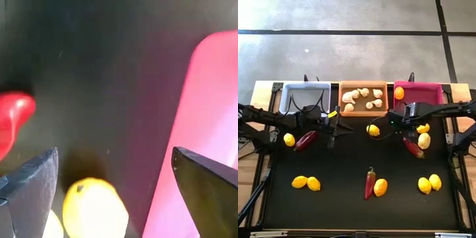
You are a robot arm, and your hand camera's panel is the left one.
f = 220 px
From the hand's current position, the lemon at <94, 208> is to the left.
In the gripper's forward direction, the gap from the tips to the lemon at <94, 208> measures 3 cm.
